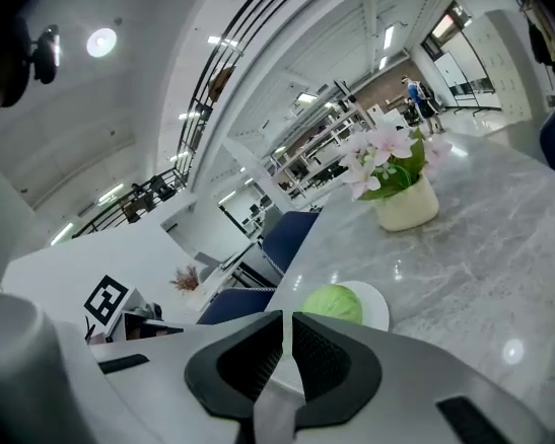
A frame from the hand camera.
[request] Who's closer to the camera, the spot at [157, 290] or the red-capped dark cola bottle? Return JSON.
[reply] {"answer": null}
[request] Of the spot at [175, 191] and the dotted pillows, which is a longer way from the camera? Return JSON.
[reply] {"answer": null}
[request] how far apart the spot at [194, 127] and the spot at [393, 154]
Answer in m. A rough figure will do. Return JSON.
[reply] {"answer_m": 4.6}
[request] Length of the straight line joining the spot at [291, 119] and the spot at [334, 240] (m)? A rough figure will do. Return JSON.
[reply] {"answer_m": 2.6}
